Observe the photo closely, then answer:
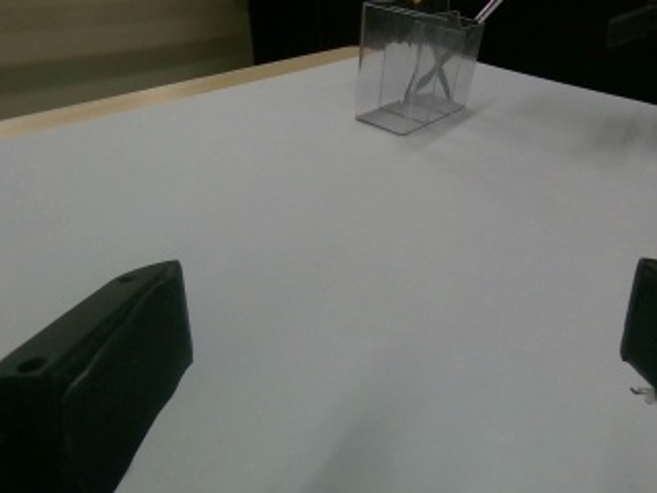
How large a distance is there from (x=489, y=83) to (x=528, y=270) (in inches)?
14.95

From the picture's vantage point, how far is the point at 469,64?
43.0cm

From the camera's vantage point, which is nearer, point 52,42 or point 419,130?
point 419,130

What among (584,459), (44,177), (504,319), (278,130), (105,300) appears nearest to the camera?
(105,300)

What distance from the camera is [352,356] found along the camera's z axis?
0.654 feet

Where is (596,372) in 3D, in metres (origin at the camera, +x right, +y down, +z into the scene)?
(0.124, 0.058, 0.195)

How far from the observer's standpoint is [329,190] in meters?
0.32

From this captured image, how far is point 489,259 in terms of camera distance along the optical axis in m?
0.26

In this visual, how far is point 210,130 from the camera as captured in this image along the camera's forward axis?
1.273 ft

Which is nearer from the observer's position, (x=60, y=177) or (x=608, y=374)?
(x=608, y=374)

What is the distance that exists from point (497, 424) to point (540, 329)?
2.55 inches

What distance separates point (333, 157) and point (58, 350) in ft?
1.03

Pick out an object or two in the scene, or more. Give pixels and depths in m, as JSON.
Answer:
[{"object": "organiser", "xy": [417, 68], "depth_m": 0.368}]

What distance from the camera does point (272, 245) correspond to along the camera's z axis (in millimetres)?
263

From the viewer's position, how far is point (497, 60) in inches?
40.15

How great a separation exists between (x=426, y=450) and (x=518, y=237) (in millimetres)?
167

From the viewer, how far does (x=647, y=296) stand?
8.6 centimetres

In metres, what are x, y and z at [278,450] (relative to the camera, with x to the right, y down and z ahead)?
(-0.018, 0.074, 0.163)
